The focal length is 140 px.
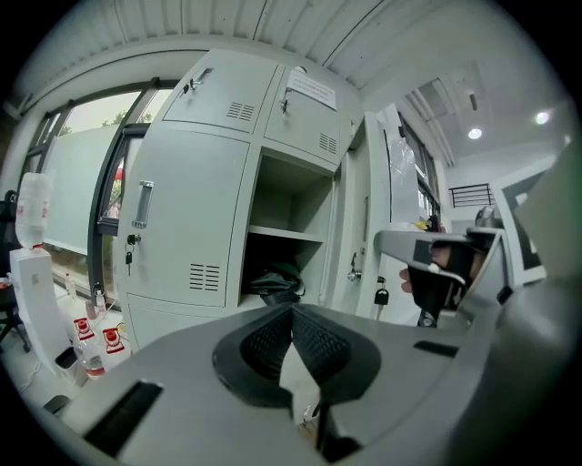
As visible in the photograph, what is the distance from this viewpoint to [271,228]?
36.8 centimetres

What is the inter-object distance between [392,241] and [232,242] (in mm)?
305

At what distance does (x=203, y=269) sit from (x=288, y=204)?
0.614 m

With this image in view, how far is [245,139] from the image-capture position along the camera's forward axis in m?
0.312

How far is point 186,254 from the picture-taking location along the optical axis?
26.8cm

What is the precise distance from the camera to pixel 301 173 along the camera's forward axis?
46.3 cm

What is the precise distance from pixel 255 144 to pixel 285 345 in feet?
1.355

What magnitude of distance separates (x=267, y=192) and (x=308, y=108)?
0.465 m

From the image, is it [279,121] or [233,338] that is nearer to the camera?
[233,338]

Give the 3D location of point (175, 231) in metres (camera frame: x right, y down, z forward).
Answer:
(-0.259, -0.007, 0.257)

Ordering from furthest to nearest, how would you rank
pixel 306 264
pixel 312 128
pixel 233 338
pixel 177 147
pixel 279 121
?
pixel 306 264 → pixel 312 128 → pixel 279 121 → pixel 177 147 → pixel 233 338

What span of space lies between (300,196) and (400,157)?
2.305ft

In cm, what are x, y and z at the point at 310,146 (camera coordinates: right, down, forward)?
(6.5, -27.9, 38.6)

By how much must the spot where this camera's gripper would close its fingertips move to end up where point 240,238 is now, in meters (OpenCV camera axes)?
(-0.125, -0.043, 0.206)

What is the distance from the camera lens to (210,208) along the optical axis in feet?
0.944

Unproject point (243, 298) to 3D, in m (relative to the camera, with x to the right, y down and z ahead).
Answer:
(-0.134, 0.186, 0.364)

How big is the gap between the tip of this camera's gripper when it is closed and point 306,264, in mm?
443

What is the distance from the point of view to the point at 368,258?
157mm

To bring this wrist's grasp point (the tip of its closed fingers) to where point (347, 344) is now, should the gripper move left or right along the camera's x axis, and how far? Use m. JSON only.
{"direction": "right", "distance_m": 0.020}

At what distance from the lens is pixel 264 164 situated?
419mm

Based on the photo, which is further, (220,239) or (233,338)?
(220,239)

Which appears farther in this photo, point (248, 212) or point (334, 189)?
point (334, 189)

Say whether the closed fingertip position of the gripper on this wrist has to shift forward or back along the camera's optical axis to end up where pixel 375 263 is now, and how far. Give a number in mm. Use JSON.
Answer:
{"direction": "forward", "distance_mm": 47}

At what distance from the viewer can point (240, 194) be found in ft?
1.028

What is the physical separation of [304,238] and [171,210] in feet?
1.192

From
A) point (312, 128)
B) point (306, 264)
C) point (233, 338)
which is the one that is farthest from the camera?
point (306, 264)

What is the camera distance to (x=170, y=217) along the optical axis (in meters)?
0.252
